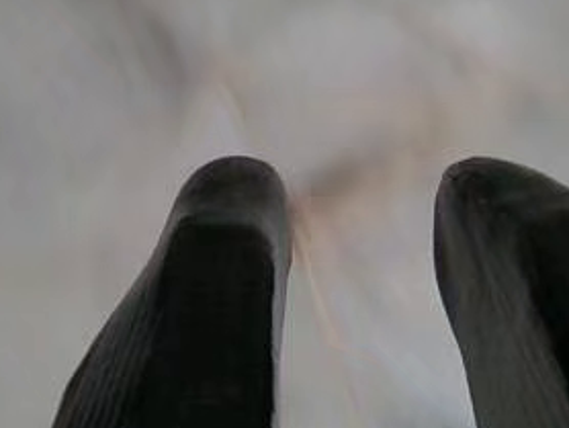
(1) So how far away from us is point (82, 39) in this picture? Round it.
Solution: Around 0.82 m.
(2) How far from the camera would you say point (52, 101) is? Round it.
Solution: Around 0.81 m.
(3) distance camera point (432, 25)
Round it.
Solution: Around 0.82 m.
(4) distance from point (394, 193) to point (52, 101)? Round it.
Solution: Around 0.35 m.
